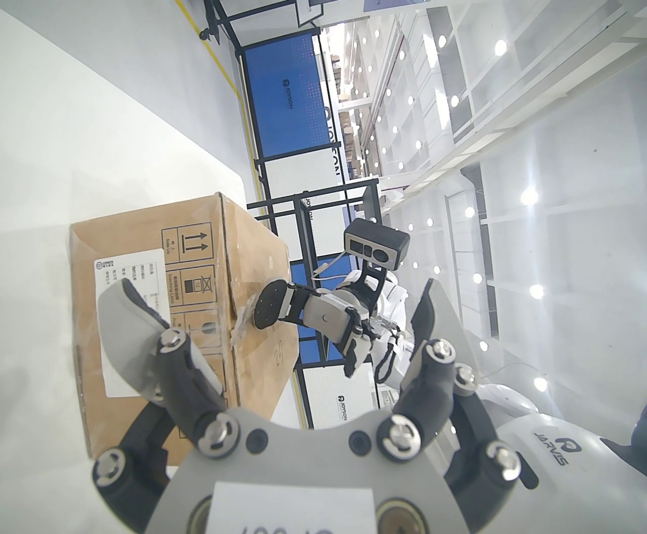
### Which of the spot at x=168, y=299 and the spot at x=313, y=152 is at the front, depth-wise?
the spot at x=168, y=299

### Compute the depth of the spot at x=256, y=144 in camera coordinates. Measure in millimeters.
3049 mm

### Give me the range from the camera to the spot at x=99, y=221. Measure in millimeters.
221 mm

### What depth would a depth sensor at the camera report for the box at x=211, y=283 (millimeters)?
205 mm

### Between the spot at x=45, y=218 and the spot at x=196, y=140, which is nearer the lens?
the spot at x=45, y=218

